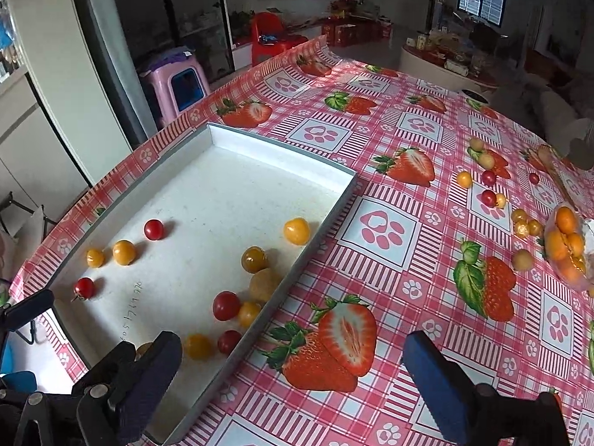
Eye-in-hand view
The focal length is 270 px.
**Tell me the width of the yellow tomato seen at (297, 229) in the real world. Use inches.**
0.9 inches.

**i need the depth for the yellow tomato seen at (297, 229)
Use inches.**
9.0 inches.

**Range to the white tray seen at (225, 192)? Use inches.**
10.9 inches.

